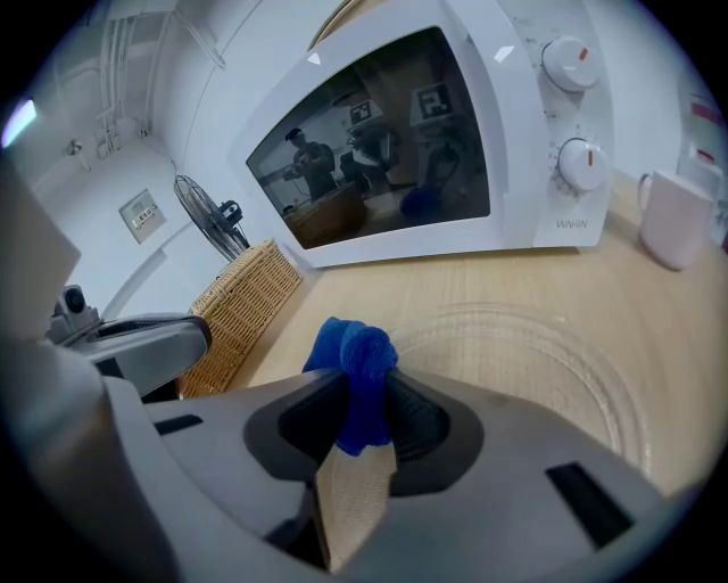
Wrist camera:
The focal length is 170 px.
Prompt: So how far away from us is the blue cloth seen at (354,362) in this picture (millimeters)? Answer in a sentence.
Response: The z-distance from the camera to the blue cloth seen at (354,362) is 103 mm.

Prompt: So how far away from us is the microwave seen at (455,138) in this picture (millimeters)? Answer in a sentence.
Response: The z-distance from the camera to the microwave seen at (455,138) is 104 mm.

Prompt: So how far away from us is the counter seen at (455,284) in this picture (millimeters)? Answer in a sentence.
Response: The z-distance from the camera to the counter seen at (455,284) is 168 mm.

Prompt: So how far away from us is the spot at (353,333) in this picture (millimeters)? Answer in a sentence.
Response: The z-distance from the camera to the spot at (353,333) is 110 mm.

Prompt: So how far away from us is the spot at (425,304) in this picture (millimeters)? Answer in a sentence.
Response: The z-distance from the camera to the spot at (425,304) is 166 mm.

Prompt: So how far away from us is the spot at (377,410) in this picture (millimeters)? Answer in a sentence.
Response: The z-distance from the camera to the spot at (377,410) is 101 mm.

